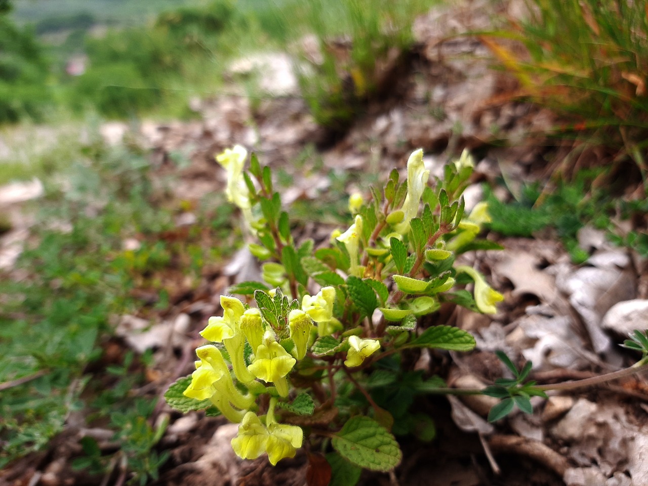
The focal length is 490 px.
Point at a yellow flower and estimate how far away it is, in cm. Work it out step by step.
Position in the image: (413, 189)
Opposite edges: (404, 234), (420, 148)
Size in the image = √((420 - 404)² + (234 - 148)²) = 87 px
True size ≈ 2.8 cm
Distance from the camera = focal length × true size / size in the image = 490 × 2.8 / 87 = 15.8 cm
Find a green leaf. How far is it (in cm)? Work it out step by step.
Position in the image: (445, 339)
Opposite edges: (407, 344), (474, 340)
Size in the image = √((474 - 407)² + (344 - 340)²) = 67 px
True size ≈ 2.2 cm
Distance from the camera = focal length × true size / size in the image = 490 × 2.2 / 67 = 16.1 cm
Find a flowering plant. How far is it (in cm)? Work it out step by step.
Position in the image: (339, 319)
Opposite edges: (235, 451), (469, 156)
Size in the image = √((469 - 235)² + (451 - 156)²) = 377 px
True size ≈ 12.4 cm
Distance from the camera = focal length × true size / size in the image = 490 × 12.4 / 377 = 16.1 cm
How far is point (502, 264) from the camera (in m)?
0.247
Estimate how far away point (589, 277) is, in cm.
21.7
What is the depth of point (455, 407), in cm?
18.9
